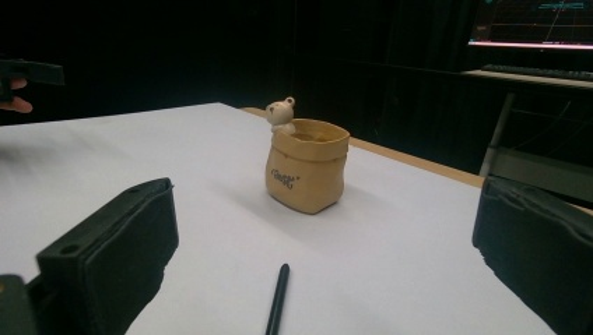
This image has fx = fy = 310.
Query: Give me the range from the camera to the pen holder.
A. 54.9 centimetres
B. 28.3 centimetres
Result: B.
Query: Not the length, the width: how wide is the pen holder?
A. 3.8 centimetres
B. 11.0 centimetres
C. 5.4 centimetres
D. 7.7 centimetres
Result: D.
